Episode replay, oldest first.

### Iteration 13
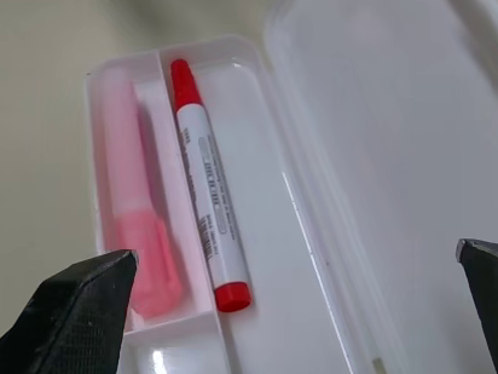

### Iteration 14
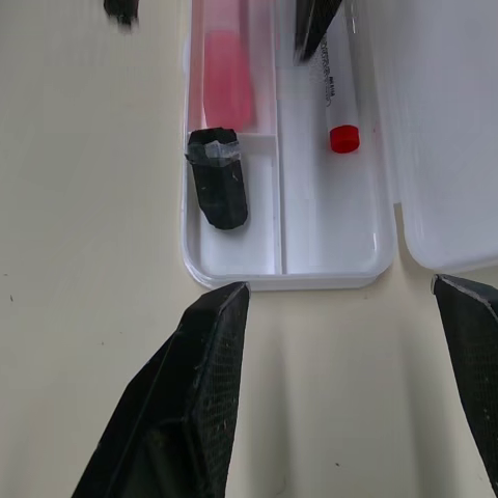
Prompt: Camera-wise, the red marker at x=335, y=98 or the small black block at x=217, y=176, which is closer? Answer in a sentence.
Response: Between the red marker at x=335, y=98 and the small black block at x=217, y=176, the one closer to the camera is the small black block.

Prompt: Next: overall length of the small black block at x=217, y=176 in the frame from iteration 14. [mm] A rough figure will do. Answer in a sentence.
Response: A ruler laid along the small black block at x=217, y=176 in the frame from iteration 14 would read about 39 mm.

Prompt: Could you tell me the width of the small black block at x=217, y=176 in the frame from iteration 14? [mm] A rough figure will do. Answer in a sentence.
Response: From the image, the width of the small black block at x=217, y=176 in the frame from iteration 14 is estimated at 18 mm.

